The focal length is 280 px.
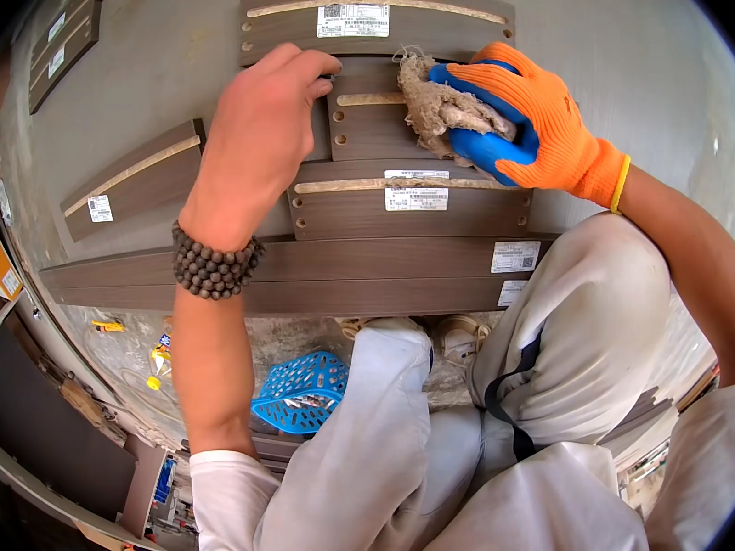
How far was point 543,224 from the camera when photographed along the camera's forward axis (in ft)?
0.877

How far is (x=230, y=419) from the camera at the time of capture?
23.9 cm

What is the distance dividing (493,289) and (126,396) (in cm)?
158.9

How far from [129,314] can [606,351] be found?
0.979 metres

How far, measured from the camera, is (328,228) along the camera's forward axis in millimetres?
283

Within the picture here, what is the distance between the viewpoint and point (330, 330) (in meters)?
0.582

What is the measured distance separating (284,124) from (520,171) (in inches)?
6.49

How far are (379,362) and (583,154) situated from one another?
0.311 meters

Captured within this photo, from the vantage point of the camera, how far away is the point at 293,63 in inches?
5.48

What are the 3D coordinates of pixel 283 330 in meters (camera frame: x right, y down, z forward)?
(-0.182, 0.119, 0.586)

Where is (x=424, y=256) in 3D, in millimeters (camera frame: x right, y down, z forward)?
(61, -21, 299)

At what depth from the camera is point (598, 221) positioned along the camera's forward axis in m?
0.176

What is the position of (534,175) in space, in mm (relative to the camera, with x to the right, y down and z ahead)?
(126, -76, 176)

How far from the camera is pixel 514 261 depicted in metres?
0.296

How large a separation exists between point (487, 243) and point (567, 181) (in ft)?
0.385

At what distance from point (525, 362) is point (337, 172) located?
0.251 metres

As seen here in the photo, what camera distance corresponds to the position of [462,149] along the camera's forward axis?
179mm

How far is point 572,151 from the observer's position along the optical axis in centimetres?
15.8
